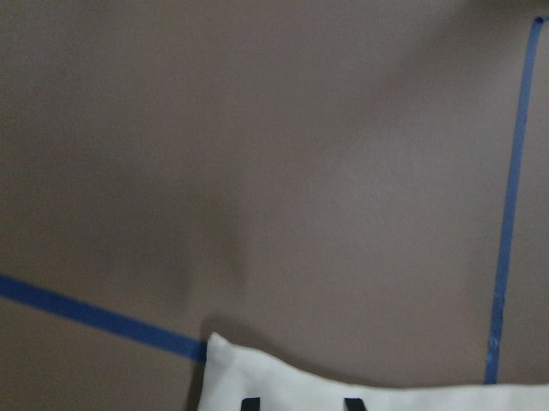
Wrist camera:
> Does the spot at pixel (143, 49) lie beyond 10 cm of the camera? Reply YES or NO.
YES.
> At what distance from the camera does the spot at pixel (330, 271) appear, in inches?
10.1 in.
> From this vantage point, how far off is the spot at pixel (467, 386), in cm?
26.6 cm.
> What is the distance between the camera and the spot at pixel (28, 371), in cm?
20.1 cm.
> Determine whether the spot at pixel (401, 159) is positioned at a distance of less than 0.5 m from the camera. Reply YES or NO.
YES.
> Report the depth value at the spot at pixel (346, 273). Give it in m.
0.258 m.
